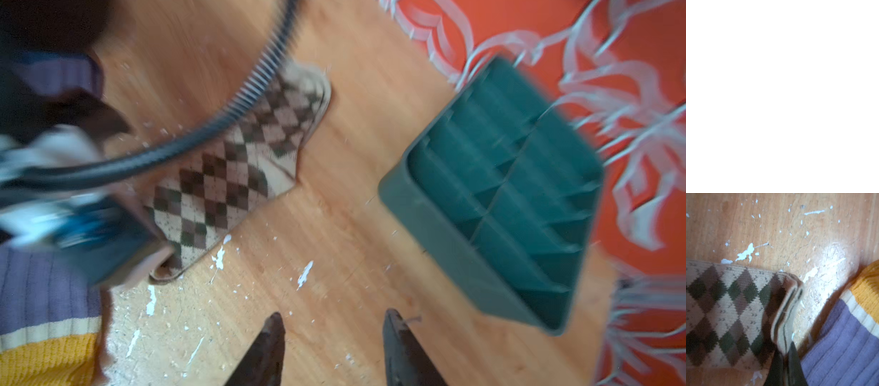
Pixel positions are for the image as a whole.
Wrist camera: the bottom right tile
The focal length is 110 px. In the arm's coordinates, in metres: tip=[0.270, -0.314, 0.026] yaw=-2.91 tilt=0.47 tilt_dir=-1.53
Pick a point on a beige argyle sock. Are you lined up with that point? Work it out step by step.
Beige argyle sock: at (694, 301)
Going straight down, the gripper lands at: (783, 348)
Error right in the picture ≈ -0.072 m
Error up in the picture ≈ 0.039 m
Picture right, in the arm's axes = (cos(yaw), sin(yaw)) = (cos(-2.91), sin(-2.91)) = (-0.973, -0.230)
Picture up, in the arm's axes = (-sin(yaw), cos(yaw)) = (0.230, -0.973)
Move = error right · picture right + error up · picture up = -0.072 · (-0.973, -0.230) + 0.039 · (0.230, -0.973) = (0.079, -0.021) m
Goal = tip + move = (0.270, -0.314) + (0.079, -0.021) = (0.349, -0.335) m
Distance to move = √(0.079² + (-0.021)²) = 0.082 m
Lined up (within 0.02 m)? 0.082 ≥ 0.02, so no
